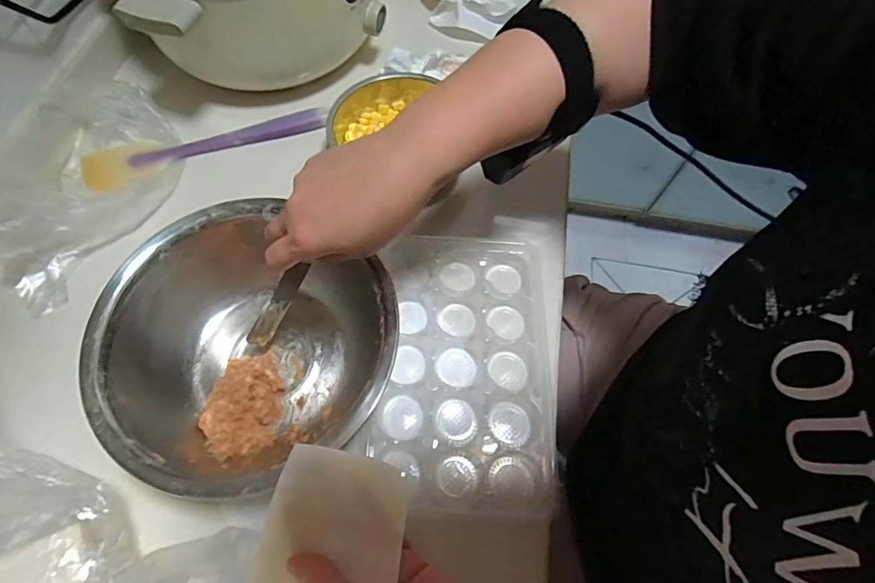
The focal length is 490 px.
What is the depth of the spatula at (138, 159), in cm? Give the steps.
Edges: (82, 176), (325, 116)
Real size ≈ 26.4 cm
Size in the image = √((325 - 82)² + (176 - 116)²) = 250 px
Distance = focal length · real size / size in the image = 490 · 26.4 / 250 = 51.7 cm
